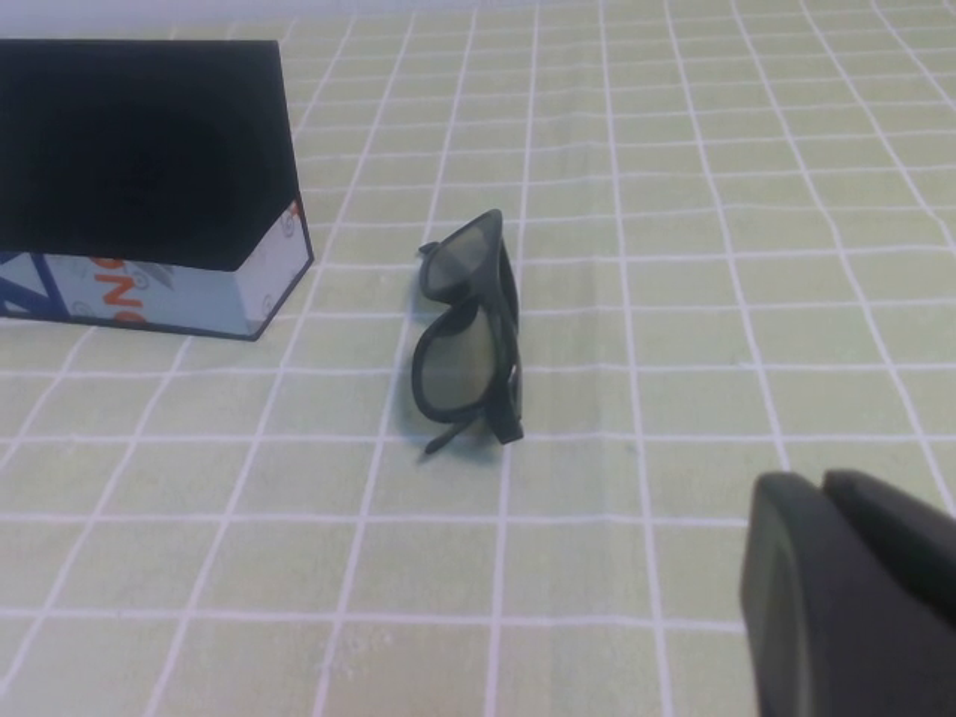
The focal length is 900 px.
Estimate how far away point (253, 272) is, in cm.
38.5
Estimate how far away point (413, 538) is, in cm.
30.1
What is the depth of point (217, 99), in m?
0.387
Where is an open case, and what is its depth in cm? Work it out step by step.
Location: (150, 188)
Opposite edges: (156, 42), (156, 329)
Size in pixels = 329 − 42 = 287 px
Real size ≈ 12.2 cm
Depth = focal length × real size ÷ size in pixels = 900 × 12.2 ÷ 287 = 38.3 cm
